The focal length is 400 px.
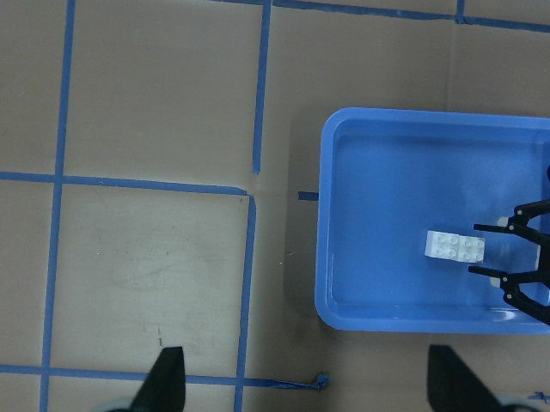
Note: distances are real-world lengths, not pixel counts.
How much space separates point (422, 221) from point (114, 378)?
1.441 ft

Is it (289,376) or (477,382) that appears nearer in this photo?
(477,382)

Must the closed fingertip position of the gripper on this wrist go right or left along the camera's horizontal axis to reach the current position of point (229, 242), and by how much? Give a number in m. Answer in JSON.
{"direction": "left", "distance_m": 0.074}

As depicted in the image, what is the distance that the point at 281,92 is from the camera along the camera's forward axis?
0.508 meters

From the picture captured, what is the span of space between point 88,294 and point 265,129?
30.6 centimetres

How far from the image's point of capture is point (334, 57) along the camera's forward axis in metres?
0.510

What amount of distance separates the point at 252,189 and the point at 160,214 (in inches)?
4.73

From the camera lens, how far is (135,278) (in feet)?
1.650

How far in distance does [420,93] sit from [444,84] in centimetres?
3.4

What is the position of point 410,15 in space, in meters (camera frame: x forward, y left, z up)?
(0.514, -0.172, 0.249)

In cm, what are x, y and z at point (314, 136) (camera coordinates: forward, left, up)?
(51.0, -4.8, 9.1)

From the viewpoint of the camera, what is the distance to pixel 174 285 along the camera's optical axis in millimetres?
505

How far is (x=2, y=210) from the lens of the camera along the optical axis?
1.628 feet

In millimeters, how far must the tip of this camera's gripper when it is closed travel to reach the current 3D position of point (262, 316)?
359

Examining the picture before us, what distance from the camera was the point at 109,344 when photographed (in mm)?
502

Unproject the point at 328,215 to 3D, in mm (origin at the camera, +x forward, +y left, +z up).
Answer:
(478, -62, -9)

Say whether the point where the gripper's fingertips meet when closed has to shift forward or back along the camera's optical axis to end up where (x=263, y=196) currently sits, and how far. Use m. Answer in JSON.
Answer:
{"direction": "forward", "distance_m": 0.348}

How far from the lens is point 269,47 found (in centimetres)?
50.8

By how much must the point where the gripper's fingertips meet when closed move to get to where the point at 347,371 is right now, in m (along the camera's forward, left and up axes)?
(0.352, -0.078, -0.153)

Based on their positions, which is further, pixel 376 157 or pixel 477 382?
pixel 376 157

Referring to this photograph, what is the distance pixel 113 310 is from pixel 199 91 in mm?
298

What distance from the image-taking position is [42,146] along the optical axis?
0.498 metres

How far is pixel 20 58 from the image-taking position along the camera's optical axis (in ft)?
1.627

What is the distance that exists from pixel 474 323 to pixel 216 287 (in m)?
0.321
